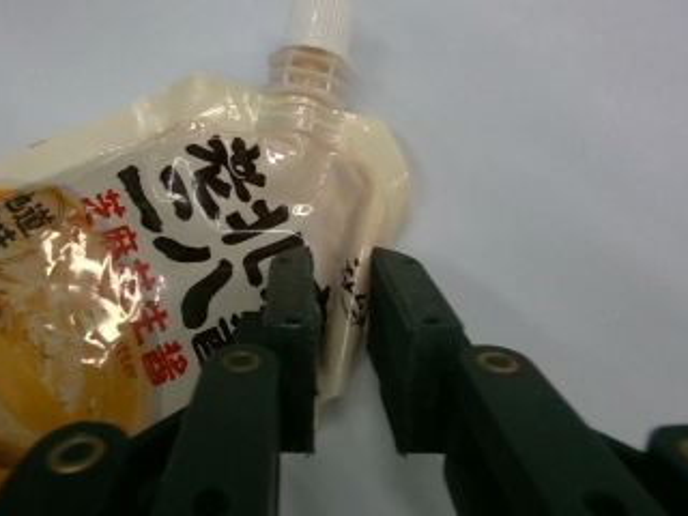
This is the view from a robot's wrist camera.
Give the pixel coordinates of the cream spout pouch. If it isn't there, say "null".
(61, 299)
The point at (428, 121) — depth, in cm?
Roughly 13.2 centimetres
